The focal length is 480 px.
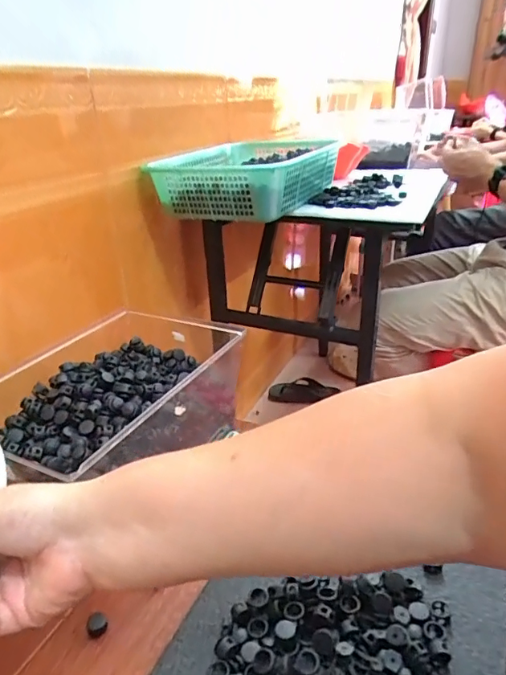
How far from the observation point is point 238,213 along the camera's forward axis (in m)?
0.90

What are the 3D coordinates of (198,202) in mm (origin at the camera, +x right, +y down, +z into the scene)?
(-105, -263, 938)

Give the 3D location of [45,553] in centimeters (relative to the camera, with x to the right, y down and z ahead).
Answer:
(-12.1, 12.6, 28.2)

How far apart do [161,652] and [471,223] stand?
237.2 centimetres

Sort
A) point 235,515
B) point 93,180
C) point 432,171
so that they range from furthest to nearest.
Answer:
point 432,171
point 93,180
point 235,515

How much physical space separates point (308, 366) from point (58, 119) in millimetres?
1241

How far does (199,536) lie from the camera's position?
26.0 centimetres

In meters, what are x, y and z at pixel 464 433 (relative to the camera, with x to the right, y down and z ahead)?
(0.108, 0.049, 0.246)

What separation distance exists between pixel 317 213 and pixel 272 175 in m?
0.18

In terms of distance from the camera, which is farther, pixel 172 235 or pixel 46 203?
pixel 172 235

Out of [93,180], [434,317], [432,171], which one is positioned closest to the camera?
[93,180]

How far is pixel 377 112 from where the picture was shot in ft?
8.62

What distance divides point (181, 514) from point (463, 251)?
1264 mm

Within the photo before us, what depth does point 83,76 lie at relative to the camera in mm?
865

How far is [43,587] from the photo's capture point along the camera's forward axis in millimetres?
280

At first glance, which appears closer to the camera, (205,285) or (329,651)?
(329,651)

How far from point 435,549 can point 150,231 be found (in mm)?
920

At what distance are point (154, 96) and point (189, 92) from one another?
98mm

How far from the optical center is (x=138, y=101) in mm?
1166

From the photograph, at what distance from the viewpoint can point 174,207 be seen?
0.98 m

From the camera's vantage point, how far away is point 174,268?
111.4 centimetres

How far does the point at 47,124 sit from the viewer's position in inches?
31.15

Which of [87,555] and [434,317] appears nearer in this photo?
[87,555]
